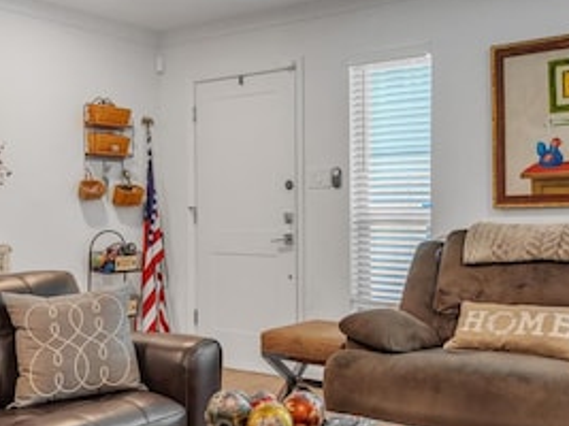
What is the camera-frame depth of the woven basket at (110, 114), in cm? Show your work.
Opposite edges: (83, 113), (131, 115)
True span across the line of sight ≈ 35.0 cm
Apparent span = √((131 - 83)² + (115 - 113)²) = 48 px
Focal length ≈ 690 px
Distance from the camera = focal length × true span / apparent span = 690 × 35.0 / 48 = 503.1 cm
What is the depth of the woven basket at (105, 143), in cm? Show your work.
Opposite edges: (85, 143), (130, 146)
True span across the line of sight ≈ 33.4 cm
Apparent span = √((130 - 85)² + (146 - 143)²) = 45 px
Distance from the camera = focal length × true span / apparent span = 690 × 33.4 / 45 = 512.1 cm
